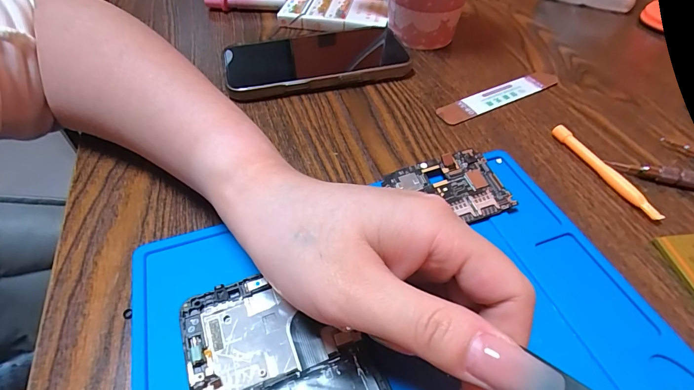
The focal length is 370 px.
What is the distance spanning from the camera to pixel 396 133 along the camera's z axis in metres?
0.260

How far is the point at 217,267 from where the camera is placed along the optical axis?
0.635 ft

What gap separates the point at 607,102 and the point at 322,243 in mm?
285

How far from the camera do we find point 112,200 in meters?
0.217

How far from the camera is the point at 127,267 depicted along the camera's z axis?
0.187 meters

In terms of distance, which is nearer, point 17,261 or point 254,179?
point 254,179

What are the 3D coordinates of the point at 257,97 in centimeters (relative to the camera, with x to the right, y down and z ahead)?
(-6.9, -7.5, 28.4)

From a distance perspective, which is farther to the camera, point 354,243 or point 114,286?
point 114,286

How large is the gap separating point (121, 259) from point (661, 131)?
36.2cm

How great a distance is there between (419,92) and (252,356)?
22.6 cm

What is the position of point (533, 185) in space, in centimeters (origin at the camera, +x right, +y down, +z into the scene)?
(11.5, -0.6, 22.8)

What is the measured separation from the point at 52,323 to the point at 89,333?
0.79 inches

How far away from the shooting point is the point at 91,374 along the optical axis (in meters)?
0.156

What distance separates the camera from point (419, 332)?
11.0 cm

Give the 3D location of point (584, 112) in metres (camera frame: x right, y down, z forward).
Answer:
(0.179, -0.063, 0.279)

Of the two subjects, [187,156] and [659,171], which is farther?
[659,171]

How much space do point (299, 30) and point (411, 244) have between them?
0.999 feet

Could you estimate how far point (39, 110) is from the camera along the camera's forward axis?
22.7cm

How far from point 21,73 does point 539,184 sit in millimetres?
314

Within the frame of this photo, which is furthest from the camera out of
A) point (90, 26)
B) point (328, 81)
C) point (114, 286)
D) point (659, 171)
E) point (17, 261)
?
point (17, 261)

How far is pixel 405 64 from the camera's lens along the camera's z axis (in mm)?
300

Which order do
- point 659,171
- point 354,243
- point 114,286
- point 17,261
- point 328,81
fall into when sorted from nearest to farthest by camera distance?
1. point 354,243
2. point 114,286
3. point 659,171
4. point 328,81
5. point 17,261

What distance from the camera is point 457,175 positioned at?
0.728 feet
